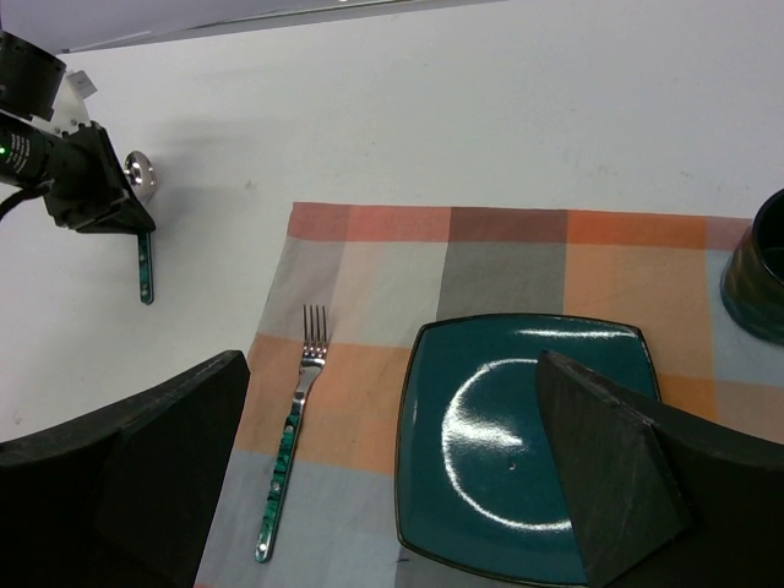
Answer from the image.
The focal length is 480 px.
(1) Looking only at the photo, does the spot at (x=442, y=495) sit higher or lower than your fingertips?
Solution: Lower.
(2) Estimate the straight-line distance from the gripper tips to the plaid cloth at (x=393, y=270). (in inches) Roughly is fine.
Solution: Approximately 12 inches.
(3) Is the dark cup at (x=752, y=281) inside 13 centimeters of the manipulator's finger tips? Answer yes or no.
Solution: No.
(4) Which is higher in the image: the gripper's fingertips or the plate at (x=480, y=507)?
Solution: The gripper's fingertips.
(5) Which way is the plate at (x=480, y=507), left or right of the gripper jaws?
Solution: Right.
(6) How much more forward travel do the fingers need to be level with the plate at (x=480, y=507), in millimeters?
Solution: Approximately 25 millimeters.
